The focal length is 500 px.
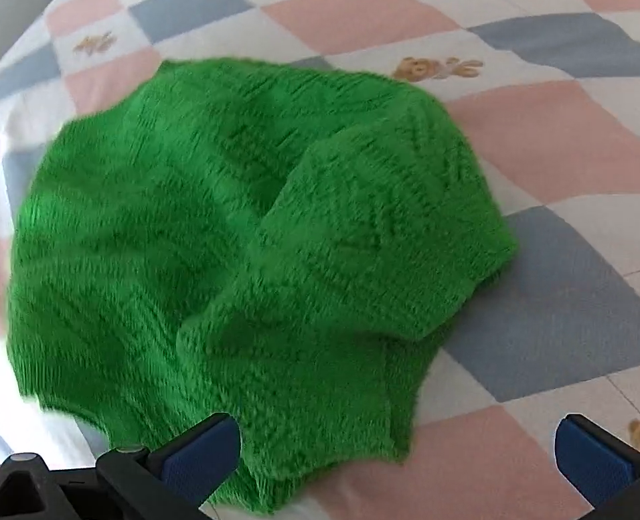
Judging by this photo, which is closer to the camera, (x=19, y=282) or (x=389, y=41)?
(x=19, y=282)

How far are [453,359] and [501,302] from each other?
45 millimetres

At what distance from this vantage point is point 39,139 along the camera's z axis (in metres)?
0.505

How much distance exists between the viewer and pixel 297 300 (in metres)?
0.240

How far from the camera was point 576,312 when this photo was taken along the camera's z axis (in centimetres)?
26.6

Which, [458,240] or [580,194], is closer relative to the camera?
[458,240]

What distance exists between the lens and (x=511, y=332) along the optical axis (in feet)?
0.890

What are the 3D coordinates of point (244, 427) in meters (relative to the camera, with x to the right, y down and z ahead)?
(-0.040, 0.083, 0.240)

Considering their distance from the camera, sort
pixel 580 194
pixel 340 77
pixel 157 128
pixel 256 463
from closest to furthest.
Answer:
pixel 256 463
pixel 580 194
pixel 340 77
pixel 157 128

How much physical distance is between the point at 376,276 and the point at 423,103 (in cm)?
11.7

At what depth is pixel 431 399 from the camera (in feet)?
0.876

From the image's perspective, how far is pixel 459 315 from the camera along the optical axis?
0.284m

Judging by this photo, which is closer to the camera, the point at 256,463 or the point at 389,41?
the point at 256,463

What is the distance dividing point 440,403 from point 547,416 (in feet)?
0.203

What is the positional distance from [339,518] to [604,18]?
0.484 meters

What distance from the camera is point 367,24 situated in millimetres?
461

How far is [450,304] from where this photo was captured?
0.830 ft

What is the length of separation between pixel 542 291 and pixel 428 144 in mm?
111

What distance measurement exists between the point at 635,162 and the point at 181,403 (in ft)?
1.157

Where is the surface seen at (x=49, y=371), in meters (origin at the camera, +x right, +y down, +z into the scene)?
(-0.180, 0.067, 0.288)

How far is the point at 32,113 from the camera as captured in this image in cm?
53.4

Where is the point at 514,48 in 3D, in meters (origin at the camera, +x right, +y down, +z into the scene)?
(0.165, -0.193, 0.393)

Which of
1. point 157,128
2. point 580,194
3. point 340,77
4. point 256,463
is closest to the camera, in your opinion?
point 256,463
